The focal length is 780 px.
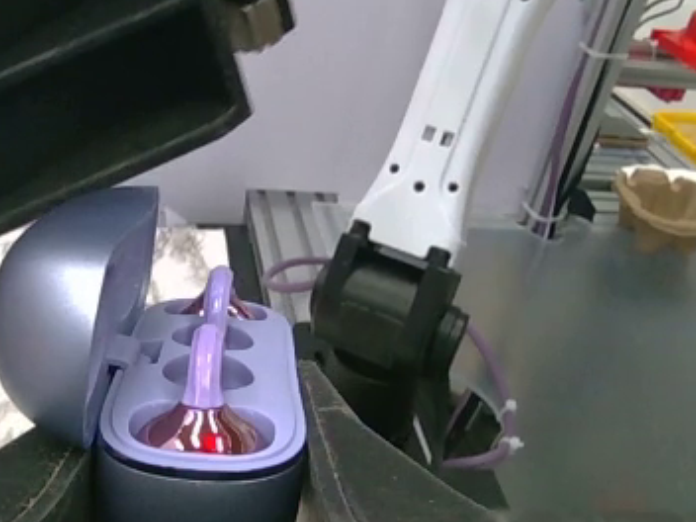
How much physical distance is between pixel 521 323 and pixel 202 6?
1.927ft

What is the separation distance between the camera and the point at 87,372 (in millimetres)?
86

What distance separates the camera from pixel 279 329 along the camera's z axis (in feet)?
0.426

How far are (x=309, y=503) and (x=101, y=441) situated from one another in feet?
0.093

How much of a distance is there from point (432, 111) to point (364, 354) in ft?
0.463

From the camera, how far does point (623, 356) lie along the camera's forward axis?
662 millimetres

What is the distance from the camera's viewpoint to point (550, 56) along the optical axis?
72.8 centimetres

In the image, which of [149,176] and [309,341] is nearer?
[309,341]

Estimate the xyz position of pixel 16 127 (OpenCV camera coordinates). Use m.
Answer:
(-0.054, -0.022, 0.121)

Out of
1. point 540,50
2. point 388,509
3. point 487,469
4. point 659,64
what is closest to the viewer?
point 388,509

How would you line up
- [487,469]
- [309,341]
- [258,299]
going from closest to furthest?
[487,469] < [309,341] < [258,299]

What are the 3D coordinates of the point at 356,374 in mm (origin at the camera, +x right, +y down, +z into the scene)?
(4, 70, 480)

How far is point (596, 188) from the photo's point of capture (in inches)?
35.90

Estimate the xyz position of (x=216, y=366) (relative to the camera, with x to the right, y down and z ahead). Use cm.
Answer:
(-1.8, 1.4, 10.4)

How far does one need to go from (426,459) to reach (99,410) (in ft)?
1.438

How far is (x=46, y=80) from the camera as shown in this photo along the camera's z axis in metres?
0.121

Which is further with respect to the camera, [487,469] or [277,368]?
[487,469]

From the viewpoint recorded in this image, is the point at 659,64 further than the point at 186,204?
Yes

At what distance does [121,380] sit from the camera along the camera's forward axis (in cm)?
10.5

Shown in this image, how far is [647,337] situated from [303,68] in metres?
0.378

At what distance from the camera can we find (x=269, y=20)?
0.137 metres

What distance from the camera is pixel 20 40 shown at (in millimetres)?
117

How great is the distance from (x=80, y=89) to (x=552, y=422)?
511 mm
